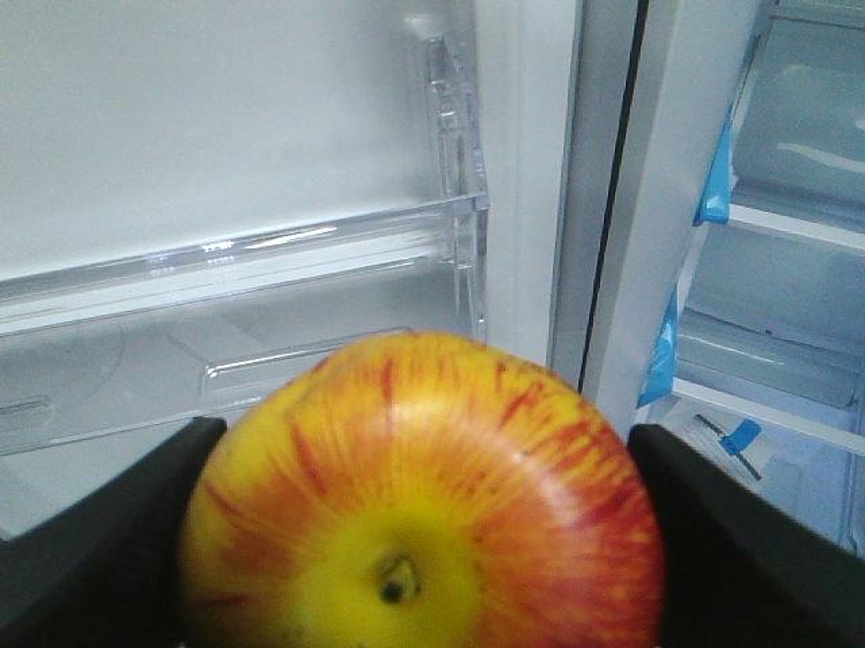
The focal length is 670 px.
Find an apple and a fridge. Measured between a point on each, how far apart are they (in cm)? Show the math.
Apple: pixel (425, 493), depth: about 8.5 cm
Fridge: pixel (250, 188), depth: about 26.1 cm
Difference across the image: about 9.8 cm
Depth difference = 26.1 - 8.5 = 17.6 cm
Distance = sqrt(difference across the image^2 + depth difference^2) = sqrt(9.8^2 + 17.6^2) = 20.1 cm
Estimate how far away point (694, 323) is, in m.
0.957
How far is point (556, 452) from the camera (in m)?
0.105
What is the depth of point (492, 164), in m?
0.251
